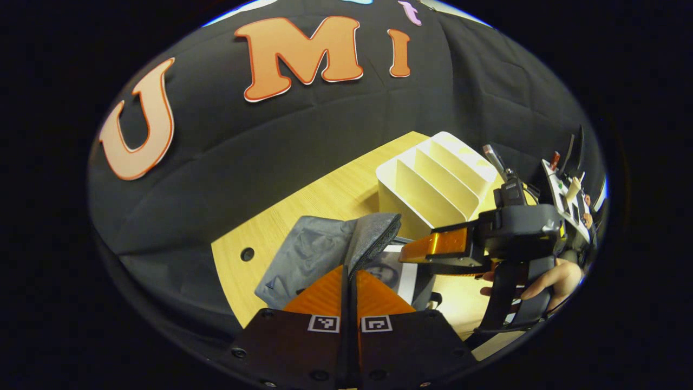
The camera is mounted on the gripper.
Estimate depth: point 490,189. (in inches) No need to be exact. 18 in
Q: distance between point 438,105 and point 490,189 in inches? No need to be exact. 27 in
In three-dimensional space, how far apart are point 322,202 and point 245,267 in inches? No need to be exact. 14 in
How far off is point 322,73 from whoever took this picture in inches? No need to be exact. 14 in
Looking at this photo, what's the depth of point 254,93 in inches? No need to be exact. 12 in
